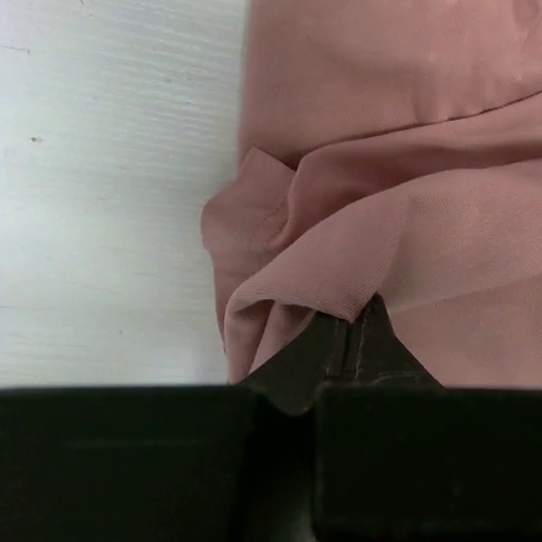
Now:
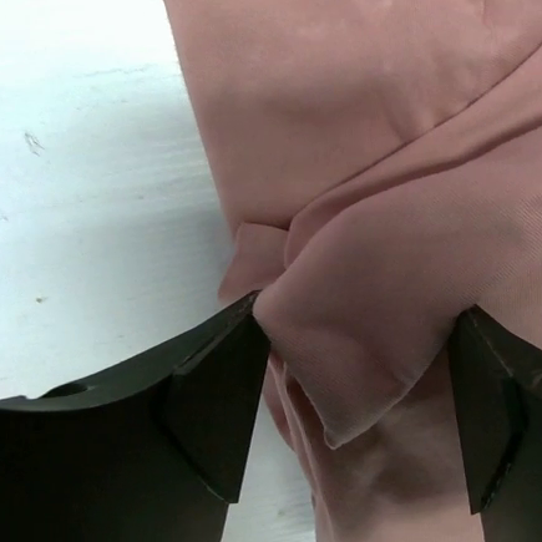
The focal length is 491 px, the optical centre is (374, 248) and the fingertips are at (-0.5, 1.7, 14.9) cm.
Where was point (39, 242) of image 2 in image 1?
[53, 85]
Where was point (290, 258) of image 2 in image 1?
[292, 198]
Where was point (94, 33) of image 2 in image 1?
out of view
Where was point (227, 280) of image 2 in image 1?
[220, 196]
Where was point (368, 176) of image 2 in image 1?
[379, 141]
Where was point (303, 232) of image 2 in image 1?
[309, 176]
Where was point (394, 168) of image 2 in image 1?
[403, 143]
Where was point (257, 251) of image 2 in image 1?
[258, 179]
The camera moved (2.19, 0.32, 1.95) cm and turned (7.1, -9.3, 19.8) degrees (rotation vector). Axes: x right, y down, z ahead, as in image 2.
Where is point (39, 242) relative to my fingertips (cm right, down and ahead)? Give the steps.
Match in image 1: (53, 85)
Lens distortion: small
Corrected for the turn = (53, 85) rotated by (-7.1, 9.3, -19.8) degrees = (139, 252)
Disparity in x = 139 - 39 = 100 px
Pixels from centre = 139 - 374 = -235 px
Depth = (focal length × move right - pixels from centre × move ahead) / disparity = (491 × 2.19 - (-235) × 1.95) / 100 = (1075.29 - (-458.25)) / 100 = 1533.54 / 100 = 15.3 cm
Right of the camera ≈ -10.6 cm
Down from the camera ≈ -0.2 cm
From the fingertips = (right, down, depth) - fingertips = (-10.6, -0.2, 15.3) - (-0.5, 1.7, 14.9) = (-10.1, -1.9, 0.4) cm
Between the fingers? no
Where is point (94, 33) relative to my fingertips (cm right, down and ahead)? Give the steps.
Match in image 1: out of view, so can't triangulate
Depth ≈ 13.6 cm
Right of the camera ≈ -7.9 cm
Down from the camera ≈ -6.1 cm
From the fingertips = (right, down, depth) - fingertips = (-7.9, -6.1, 13.6) - (-0.5, 1.7, 14.9) = (-7.4, -7.8, -1.3) cm
Between the fingers? no
